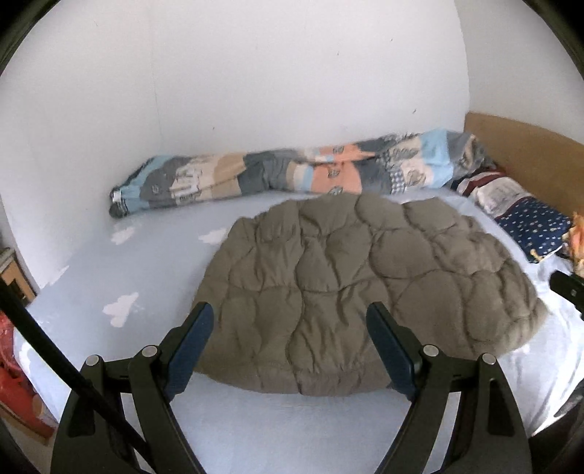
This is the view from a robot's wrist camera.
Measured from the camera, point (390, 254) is 26.6 centimetres away.
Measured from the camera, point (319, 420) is 19.5 centimetres away.
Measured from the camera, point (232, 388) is 23.4 centimetres away.
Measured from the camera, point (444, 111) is 96.8 centimetres away.
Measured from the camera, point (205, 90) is 100.6 centimetres away.
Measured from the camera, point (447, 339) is 17.7 centimetres away.
